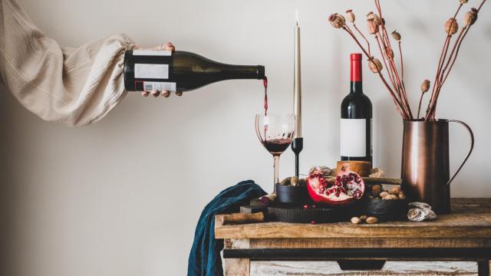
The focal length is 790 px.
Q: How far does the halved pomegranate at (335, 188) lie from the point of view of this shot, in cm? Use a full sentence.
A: The camera is separated from the halved pomegranate at (335, 188) by 160.8 cm.
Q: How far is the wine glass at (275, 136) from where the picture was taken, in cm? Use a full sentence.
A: In camera coordinates, the wine glass at (275, 136) has a depth of 171.5 cm.
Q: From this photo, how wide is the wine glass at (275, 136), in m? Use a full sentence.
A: To fit around the wine glass at (275, 136), the fingers should spread 0.079 m.
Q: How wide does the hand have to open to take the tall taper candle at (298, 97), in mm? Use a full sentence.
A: The estimated width of the tall taper candle at (298, 97) is 18 mm.
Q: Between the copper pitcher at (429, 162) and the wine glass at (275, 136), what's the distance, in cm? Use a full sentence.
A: The direct distance between the copper pitcher at (429, 162) and the wine glass at (275, 136) works out to 33.6 cm.
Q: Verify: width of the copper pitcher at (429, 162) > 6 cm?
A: yes
